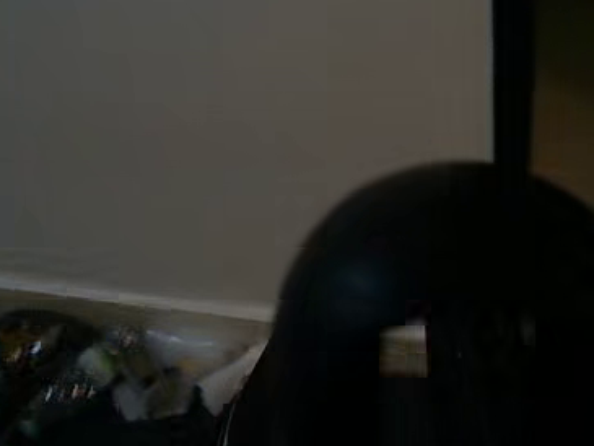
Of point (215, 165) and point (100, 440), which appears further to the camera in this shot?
point (100, 440)

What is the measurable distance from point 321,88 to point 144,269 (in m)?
0.370

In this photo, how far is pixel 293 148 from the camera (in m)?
0.600

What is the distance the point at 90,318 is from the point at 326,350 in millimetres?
880

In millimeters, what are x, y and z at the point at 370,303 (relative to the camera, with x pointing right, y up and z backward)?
(9, -10, -82)

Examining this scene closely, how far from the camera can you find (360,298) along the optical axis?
81mm

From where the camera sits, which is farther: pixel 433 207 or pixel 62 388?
pixel 62 388

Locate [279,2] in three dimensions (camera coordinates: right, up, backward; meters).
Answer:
(-0.014, 0.170, -0.499)

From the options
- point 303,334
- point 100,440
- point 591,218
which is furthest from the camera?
point 100,440

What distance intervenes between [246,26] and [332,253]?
1.534 feet

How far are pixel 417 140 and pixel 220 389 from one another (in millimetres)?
393

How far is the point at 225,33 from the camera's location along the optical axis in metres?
0.533

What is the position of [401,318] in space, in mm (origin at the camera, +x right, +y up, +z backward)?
(13, -12, -83)

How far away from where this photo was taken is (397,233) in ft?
0.289

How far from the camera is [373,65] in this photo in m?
0.515

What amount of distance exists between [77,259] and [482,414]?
2.651ft

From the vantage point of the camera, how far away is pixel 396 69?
509 millimetres

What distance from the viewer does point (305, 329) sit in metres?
0.072

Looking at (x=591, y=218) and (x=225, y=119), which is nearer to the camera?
(x=591, y=218)

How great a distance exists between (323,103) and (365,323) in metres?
0.489

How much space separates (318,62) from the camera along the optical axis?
527 mm

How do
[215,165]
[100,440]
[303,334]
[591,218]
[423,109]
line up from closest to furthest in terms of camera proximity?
[303,334] < [591,218] < [423,109] < [215,165] < [100,440]

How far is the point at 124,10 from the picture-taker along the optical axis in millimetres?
546
